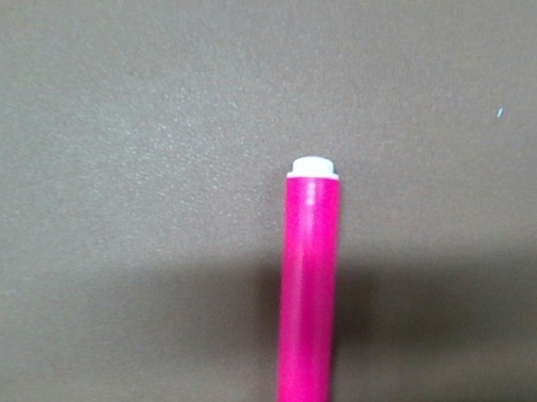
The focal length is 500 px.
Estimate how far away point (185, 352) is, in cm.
15.3
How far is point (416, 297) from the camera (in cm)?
15.6
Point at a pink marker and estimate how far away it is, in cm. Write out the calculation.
Location: (311, 215)
Endpoints: (280, 323), (331, 326)
Size in the image = √((331 − 280)² + (326 − 323)²) = 51 px
Actual size ≈ 1.4 cm
Distance from the camera = focal length × actual size ÷ size in the image = 500 × 1.4 ÷ 51 = 13.7 cm
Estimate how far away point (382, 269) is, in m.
0.15
